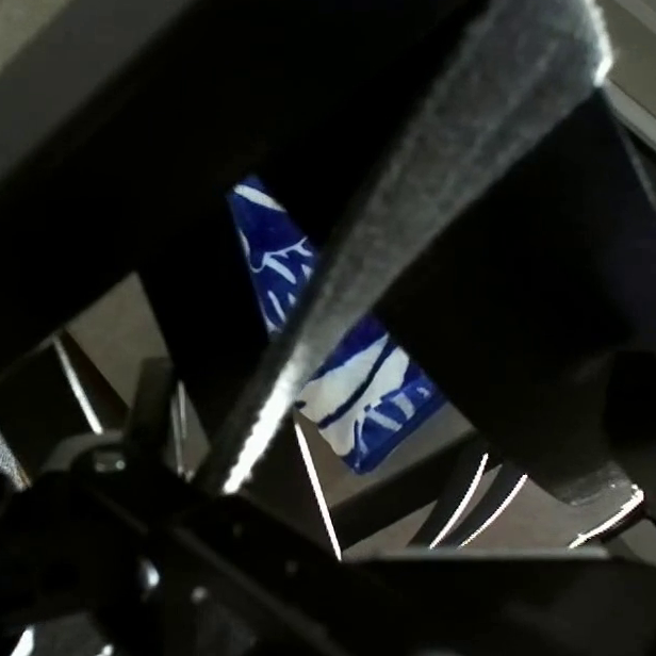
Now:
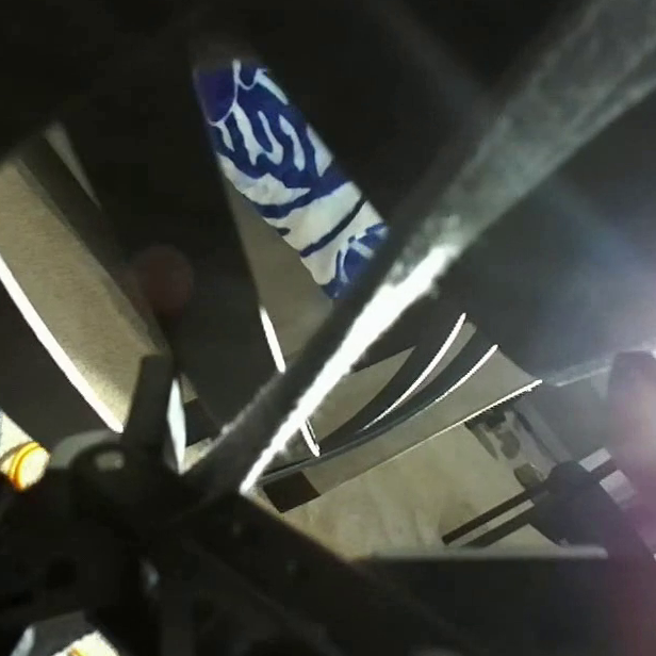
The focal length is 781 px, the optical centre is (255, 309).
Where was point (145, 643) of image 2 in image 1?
on the gripper
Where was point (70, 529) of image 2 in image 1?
on the gripper
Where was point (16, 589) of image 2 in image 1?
on the gripper
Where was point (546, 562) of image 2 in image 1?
on the gripper
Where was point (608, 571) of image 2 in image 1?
on the gripper
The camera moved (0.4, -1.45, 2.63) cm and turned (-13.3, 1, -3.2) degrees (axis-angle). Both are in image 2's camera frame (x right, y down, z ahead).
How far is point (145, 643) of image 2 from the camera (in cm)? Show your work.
In image 1: it moves with the camera, so can't triangulate
Depth by eye ~ 10.6 cm
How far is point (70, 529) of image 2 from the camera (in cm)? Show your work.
In image 1: it moves with the camera, so can't triangulate
Depth by eye ~ 11.1 cm
